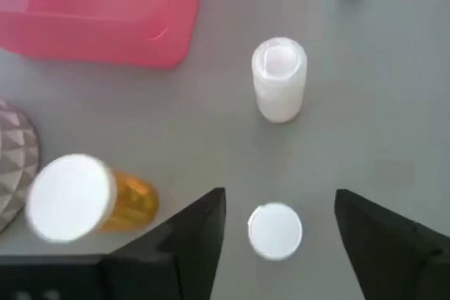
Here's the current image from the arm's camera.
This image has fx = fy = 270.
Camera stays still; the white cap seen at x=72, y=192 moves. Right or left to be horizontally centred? right
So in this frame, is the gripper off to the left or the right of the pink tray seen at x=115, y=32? right
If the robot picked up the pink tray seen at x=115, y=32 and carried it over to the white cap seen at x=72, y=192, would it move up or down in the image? down
